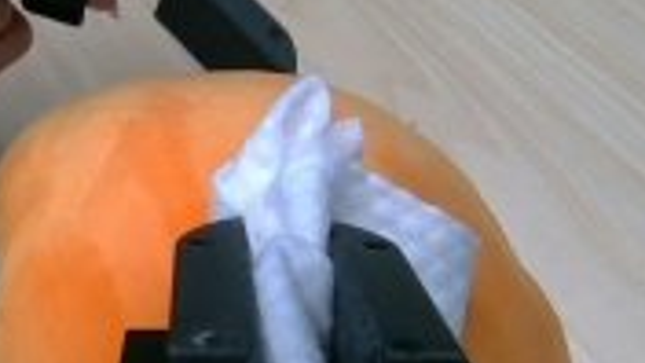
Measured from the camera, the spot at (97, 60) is 32 cm away.
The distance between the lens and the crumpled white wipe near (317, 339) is 9 cm.
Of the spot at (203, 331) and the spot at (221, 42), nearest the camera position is the spot at (203, 331).
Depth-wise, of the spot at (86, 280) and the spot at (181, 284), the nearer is the spot at (181, 284).
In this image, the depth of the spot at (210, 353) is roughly 7 cm.
